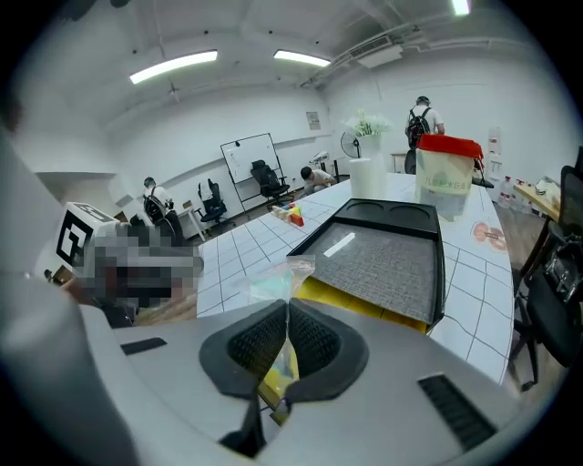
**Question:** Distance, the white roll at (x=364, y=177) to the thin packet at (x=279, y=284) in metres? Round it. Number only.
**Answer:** 0.4

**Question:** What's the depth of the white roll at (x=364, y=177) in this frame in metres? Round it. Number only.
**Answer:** 0.3

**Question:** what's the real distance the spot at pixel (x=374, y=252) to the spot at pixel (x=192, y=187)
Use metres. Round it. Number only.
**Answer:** 3.5

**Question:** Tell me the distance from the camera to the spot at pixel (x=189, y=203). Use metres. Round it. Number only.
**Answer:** 2.7

